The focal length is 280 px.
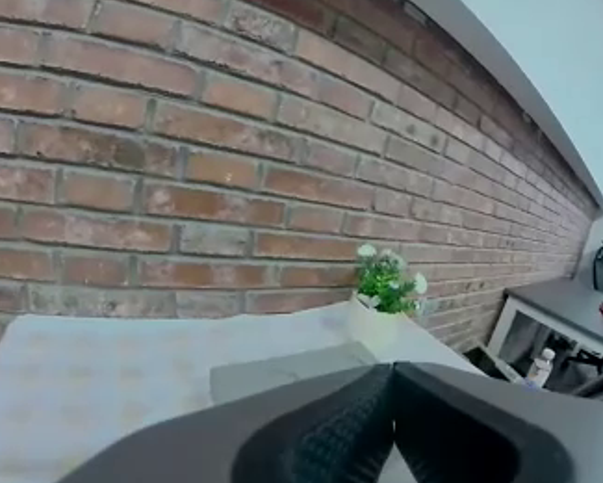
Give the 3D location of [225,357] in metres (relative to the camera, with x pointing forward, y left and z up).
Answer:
(0.439, 0.124, -0.180)

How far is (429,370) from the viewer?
0.297 feet

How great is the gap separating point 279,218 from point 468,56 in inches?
24.48

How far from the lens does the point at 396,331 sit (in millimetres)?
541

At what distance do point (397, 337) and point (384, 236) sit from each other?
23.2cm

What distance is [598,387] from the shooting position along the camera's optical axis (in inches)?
5.28

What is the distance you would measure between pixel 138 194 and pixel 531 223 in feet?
4.582

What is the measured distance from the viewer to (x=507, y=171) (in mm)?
774

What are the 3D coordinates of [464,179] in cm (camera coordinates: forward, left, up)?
(68.9, -45.4, 17.9)

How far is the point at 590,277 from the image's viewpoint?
164.6 cm

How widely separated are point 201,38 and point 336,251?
0.451m

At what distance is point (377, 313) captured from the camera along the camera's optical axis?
0.515 metres

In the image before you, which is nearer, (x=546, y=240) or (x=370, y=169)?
(x=370, y=169)

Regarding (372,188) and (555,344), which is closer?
(372,188)

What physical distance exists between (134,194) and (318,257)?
0.343m

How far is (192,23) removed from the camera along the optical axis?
0.355 m

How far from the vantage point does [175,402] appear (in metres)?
0.339

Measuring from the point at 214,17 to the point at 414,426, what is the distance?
515 millimetres

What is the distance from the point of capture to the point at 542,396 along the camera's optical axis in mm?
57

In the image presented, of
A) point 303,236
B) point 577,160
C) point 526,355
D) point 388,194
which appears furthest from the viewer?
point 526,355

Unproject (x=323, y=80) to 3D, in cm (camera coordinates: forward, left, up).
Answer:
(45.8, -2.8, 28.3)

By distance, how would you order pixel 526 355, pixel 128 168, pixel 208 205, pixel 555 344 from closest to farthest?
pixel 128 168 → pixel 208 205 → pixel 526 355 → pixel 555 344
